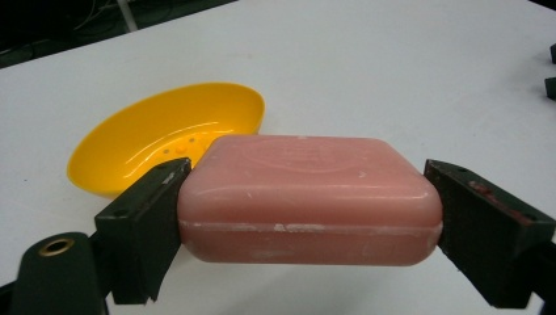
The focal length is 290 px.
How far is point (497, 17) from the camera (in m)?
0.390
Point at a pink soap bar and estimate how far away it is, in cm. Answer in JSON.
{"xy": [293, 200], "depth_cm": 7.5}
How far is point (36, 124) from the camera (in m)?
0.257
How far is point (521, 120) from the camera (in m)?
0.274
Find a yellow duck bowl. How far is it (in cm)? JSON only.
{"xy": [164, 129], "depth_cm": 21.0}
